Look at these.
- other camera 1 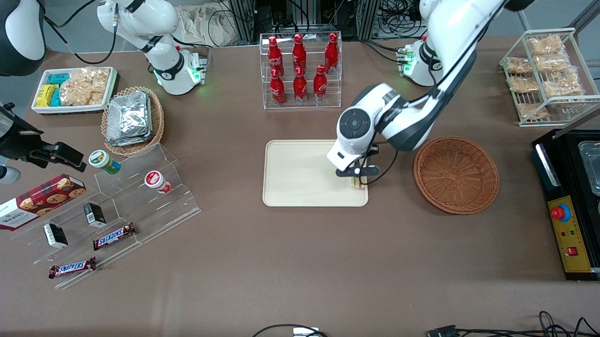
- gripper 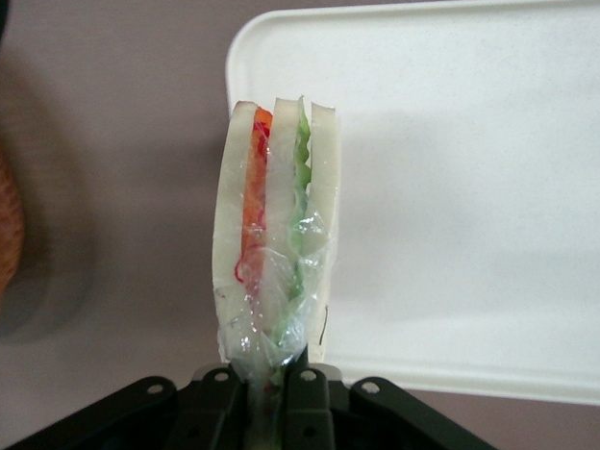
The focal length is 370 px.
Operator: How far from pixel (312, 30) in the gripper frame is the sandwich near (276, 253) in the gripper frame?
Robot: 15.9 centimetres.
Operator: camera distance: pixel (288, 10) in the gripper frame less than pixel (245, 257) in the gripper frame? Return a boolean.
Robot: False
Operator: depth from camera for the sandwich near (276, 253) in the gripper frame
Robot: 12.5 centimetres.
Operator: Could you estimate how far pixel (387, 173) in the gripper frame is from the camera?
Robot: 24.5 centimetres.
